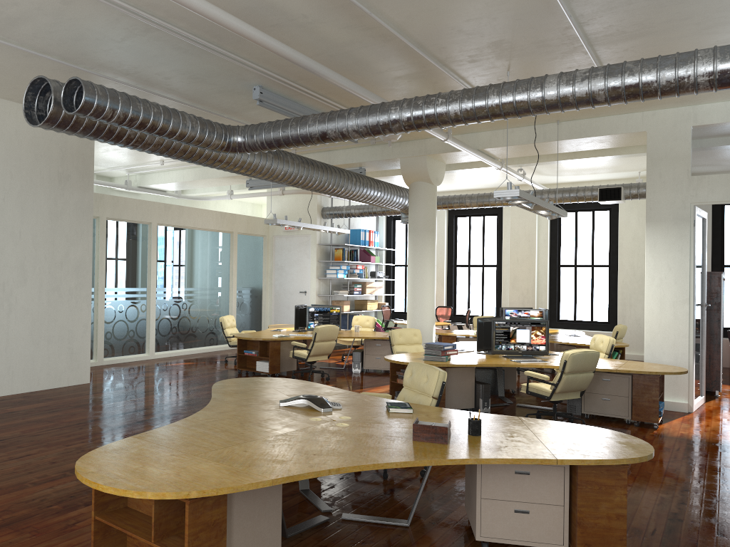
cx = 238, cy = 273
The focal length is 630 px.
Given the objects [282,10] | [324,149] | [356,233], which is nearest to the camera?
[282,10]

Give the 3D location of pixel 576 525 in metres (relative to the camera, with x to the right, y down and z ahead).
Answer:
(2.17, 1.62, 4.06)

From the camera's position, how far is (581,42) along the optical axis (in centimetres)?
683

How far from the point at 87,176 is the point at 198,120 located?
13.2ft

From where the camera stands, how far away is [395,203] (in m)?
12.9

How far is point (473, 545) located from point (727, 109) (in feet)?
26.6

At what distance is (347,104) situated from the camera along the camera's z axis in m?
9.39

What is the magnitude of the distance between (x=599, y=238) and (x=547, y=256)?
7570mm

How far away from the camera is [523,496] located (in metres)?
4.21

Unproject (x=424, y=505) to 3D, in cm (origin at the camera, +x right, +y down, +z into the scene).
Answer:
(151, 189, 514)

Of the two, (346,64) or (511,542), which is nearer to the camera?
(511,542)

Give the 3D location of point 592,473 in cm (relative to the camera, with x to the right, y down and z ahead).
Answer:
(225, 127, 402)

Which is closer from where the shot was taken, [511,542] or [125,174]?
[511,542]

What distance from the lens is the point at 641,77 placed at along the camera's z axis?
518cm

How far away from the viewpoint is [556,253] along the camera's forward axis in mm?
16677

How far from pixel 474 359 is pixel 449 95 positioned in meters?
4.22

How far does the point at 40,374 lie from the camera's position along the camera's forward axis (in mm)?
9988

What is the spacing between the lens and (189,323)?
15127 millimetres

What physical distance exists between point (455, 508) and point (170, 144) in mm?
5016

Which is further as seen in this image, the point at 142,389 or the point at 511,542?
the point at 142,389

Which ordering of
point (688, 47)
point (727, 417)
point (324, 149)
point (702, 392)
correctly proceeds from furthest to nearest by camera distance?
1. point (324, 149)
2. point (702, 392)
3. point (727, 417)
4. point (688, 47)

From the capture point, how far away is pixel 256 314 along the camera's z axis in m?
17.3

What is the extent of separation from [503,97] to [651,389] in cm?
471
